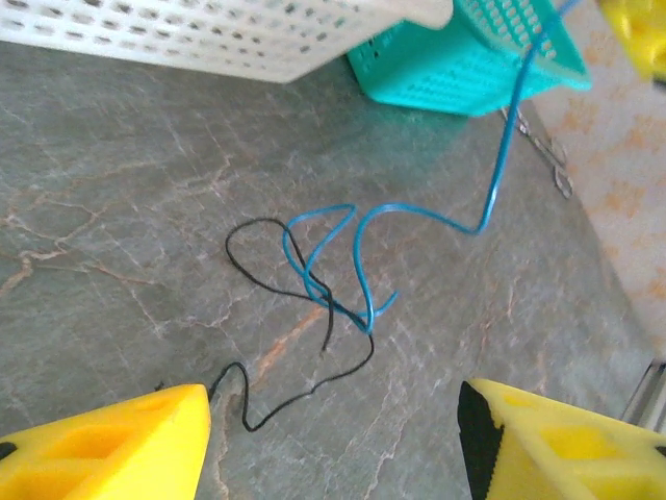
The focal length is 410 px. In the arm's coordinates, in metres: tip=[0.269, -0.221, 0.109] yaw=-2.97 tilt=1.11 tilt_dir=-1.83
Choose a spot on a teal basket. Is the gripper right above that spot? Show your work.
Teal basket: at (456, 68)
Going straight down, the gripper lands at: (177, 431)
Error right in the picture ≈ 0.126 m
Error up in the picture ≈ 0.235 m
Picture right, in the arm's axes = (cos(yaw), sin(yaw)) = (cos(-2.97), sin(-2.97)) = (-0.985, -0.171)
Picture up, in the arm's axes = (-sin(yaw), cos(yaw)) = (0.171, -0.985)
Move = error right × picture right + error up × picture up = 0.126 × (-0.985, -0.171) + 0.235 × (0.171, -0.985) = (-0.084, -0.253) m
New position = tip + move = (0.269, -0.221) + (-0.084, -0.253) = (0.185, -0.474) m
Distance to move = √((-0.084)² + (-0.253)²) = 0.267 m
Lined up (within 0.02 m)? 0.267 ≥ 0.02, so no
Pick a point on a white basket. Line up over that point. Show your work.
White basket: at (274, 41)
Going straight down, the gripper lands at: (177, 431)
Error right in the picture ≈ -0.003 m
Error up in the picture ≈ 0.173 m
Picture right, in the arm's axes = (cos(yaw), sin(yaw)) = (cos(-2.97), sin(-2.97)) = (-0.985, -0.171)
Picture up, in the arm's axes = (-sin(yaw), cos(yaw)) = (0.171, -0.985)
Move = error right × picture right + error up × picture up = -0.003 × (-0.985, -0.171) + 0.173 × (0.171, -0.985) = (0.033, -0.170) m
New position = tip + move = (0.269, -0.221) + (0.033, -0.170) = (0.302, -0.391) m
Distance to move = √(0.033² + (-0.170)²) = 0.173 m
Lined up before the move (within 0.02 m)? 0.173 ≥ 0.02, so no
